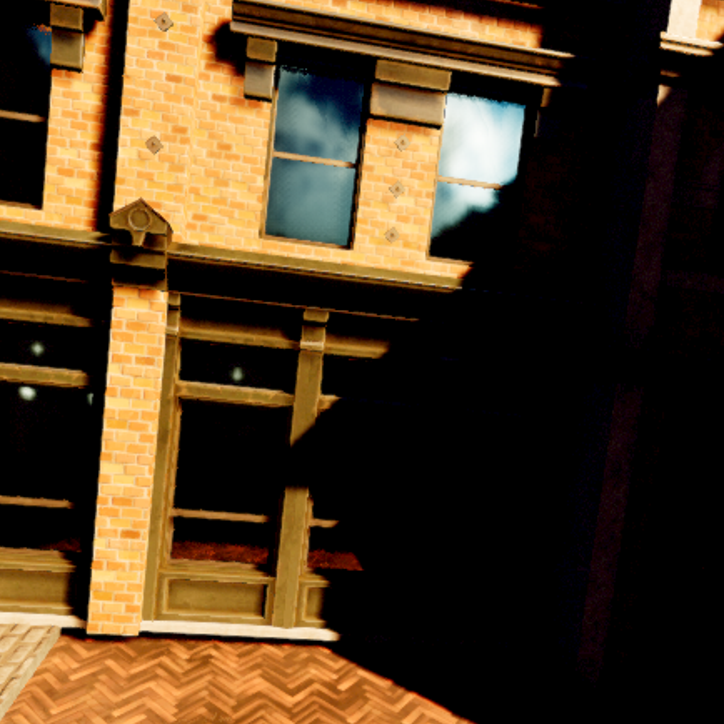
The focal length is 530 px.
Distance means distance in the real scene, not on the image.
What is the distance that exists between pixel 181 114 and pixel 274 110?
1.01 metres

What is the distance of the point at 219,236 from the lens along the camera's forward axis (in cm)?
556

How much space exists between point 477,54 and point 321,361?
3543 millimetres

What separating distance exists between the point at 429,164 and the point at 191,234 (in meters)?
2.65

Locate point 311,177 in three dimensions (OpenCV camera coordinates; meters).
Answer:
(-0.58, -1.95, 5.89)

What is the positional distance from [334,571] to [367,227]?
380cm

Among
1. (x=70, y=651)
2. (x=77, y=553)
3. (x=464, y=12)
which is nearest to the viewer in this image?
(x=70, y=651)

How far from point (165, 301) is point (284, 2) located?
10.8ft

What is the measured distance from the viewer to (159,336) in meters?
5.12

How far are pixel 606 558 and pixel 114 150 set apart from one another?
645 centimetres

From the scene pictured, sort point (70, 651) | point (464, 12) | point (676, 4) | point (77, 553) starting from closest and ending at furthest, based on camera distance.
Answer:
point (70, 651) < point (77, 553) < point (676, 4) < point (464, 12)

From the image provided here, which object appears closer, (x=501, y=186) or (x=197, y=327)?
(x=197, y=327)

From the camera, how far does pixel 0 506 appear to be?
201 inches

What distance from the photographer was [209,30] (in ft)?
18.3

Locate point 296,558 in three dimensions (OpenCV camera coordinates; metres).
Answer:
(-0.73, 2.12, 5.55)

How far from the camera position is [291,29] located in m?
5.57

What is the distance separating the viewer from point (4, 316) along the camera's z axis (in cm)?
500

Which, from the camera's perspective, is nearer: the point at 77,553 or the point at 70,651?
the point at 70,651

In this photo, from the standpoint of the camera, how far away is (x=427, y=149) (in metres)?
6.03

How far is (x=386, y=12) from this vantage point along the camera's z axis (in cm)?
594

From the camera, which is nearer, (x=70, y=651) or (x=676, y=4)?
(x=70, y=651)

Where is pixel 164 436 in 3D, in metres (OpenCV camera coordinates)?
(-2.06, 0.77, 5.28)

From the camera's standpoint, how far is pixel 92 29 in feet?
17.5
